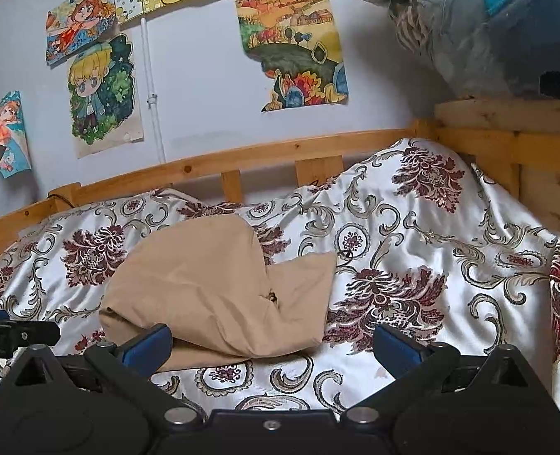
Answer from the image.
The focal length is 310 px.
how far behind point (290,428), depth-wise, is point (32,163)?
Depth difference is 774 mm.
Compute the depth of point (72,43) in camera coordinates.
Estimated at 714 mm.
Looking at this photo, what's the depth of point (214,222)?
I'd say 491 mm.
